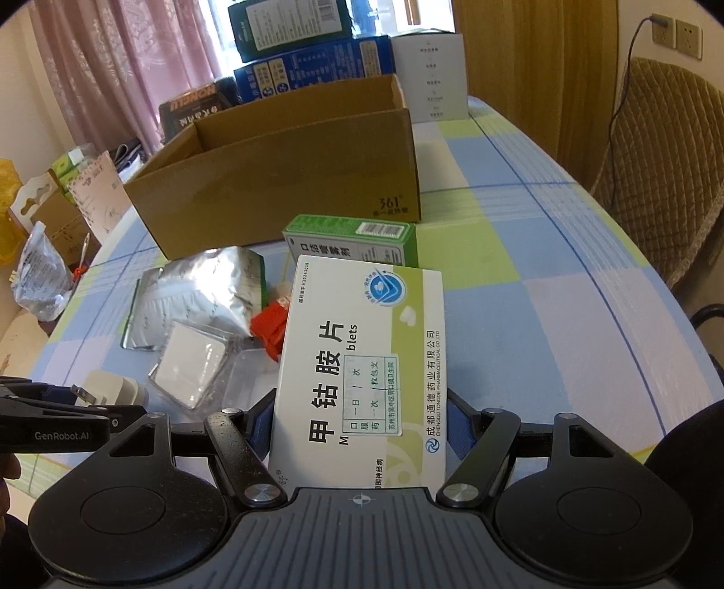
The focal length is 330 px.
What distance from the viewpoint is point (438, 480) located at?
106mm

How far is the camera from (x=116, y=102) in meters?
1.05

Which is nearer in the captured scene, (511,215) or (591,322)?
(591,322)

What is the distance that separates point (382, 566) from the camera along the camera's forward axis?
0.04m

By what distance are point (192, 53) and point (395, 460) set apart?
1562 millimetres

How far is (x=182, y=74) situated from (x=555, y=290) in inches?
61.44

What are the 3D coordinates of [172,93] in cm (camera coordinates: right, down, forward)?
(-82.2, -95.1, 107.0)

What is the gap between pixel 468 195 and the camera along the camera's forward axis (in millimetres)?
366

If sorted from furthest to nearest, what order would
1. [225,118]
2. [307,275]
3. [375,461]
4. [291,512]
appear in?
1. [225,118]
2. [307,275]
3. [375,461]
4. [291,512]

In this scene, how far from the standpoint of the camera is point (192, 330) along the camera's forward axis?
240 mm

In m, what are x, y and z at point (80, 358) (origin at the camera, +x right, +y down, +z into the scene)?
(-0.336, 0.055, 0.297)

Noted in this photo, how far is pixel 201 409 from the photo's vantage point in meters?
0.21

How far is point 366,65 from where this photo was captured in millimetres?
451

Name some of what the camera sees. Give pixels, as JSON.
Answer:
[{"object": "padded chair", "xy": [665, 181]}]

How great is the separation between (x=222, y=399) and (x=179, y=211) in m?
0.22

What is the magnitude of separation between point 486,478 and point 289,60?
60.9cm

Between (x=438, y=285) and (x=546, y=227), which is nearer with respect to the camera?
(x=438, y=285)

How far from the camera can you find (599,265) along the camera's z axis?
0.27m
